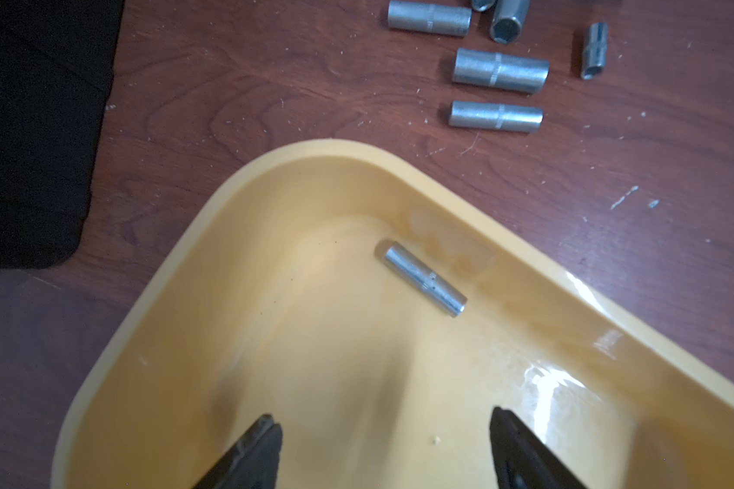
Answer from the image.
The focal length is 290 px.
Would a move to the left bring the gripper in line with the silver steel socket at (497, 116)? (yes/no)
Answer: no
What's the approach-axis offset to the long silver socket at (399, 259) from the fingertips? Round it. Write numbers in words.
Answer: seven centimetres
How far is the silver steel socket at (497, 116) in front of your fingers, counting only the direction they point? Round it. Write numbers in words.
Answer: eleven centimetres
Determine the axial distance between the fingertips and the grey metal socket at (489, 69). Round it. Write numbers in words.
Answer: twelve centimetres
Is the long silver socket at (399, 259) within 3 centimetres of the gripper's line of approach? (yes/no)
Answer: yes
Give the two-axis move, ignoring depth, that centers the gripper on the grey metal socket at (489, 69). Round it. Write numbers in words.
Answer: right by five centimetres; up by ten centimetres
